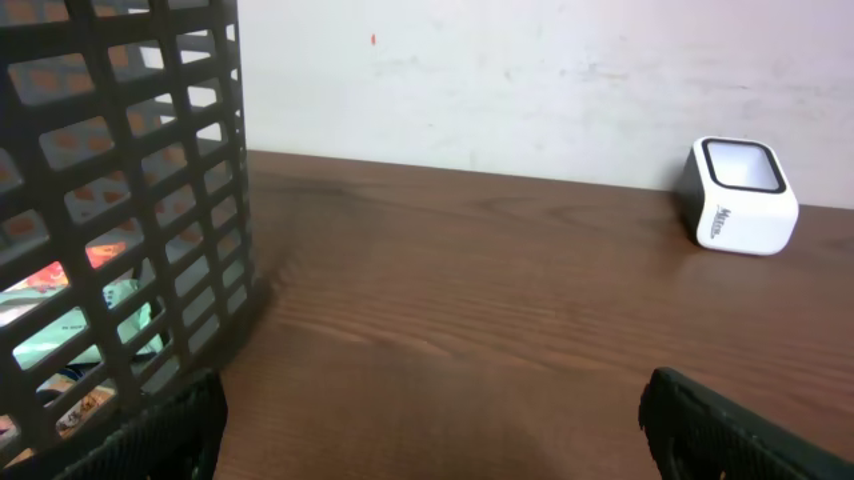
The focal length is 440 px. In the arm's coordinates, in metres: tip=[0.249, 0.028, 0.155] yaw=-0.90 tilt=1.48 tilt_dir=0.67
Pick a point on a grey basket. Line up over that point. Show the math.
Grey basket: pixel (127, 159)
Spot straight below the gripper: below the image
Offset right in the image ≈ -0.126 m
Offset up in the image ≈ 0.104 m
Image right, in the arm's axes = (cos(yaw), sin(yaw)) = (cos(-0.90), sin(-0.90)) = (0.622, -0.783)
Image up, in the arm's axes = (-sin(yaw), cos(yaw)) = (0.783, 0.622)
Move = offset right * image right + offset up * image up = -0.126 * (0.622, -0.783) + 0.104 * (0.783, 0.622) = (0.003, 0.163) m
New position = tip + move = (0.249, 0.028) + (0.003, 0.163) = (0.252, 0.191) m
Distance to move = sqrt(0.003^2 + 0.163^2) = 0.163 m
Already lined up (within 0.02 m)? 0.163 >= 0.02, so no
